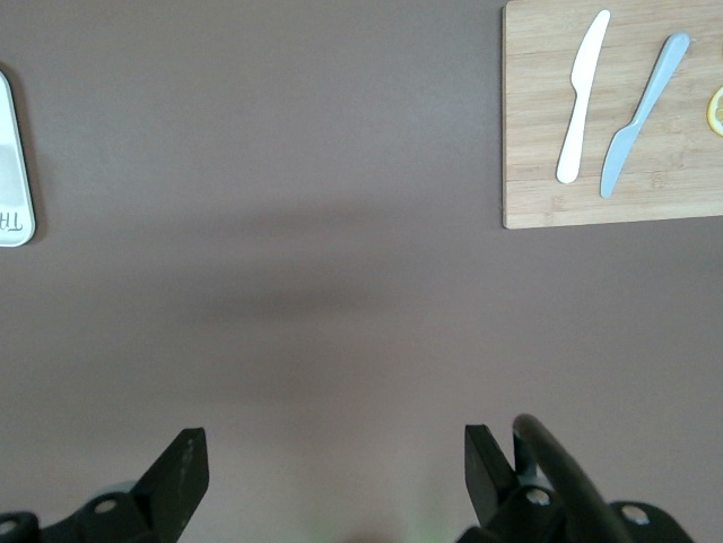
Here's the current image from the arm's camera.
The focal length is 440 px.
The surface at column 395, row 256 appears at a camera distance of 21.1 inches.
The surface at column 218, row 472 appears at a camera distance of 24.9 inches.
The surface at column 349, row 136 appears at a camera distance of 19.9 inches.
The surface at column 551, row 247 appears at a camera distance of 20.6 inches.
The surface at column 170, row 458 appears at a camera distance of 5.0 inches.
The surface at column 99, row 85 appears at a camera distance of 19.9 inches.
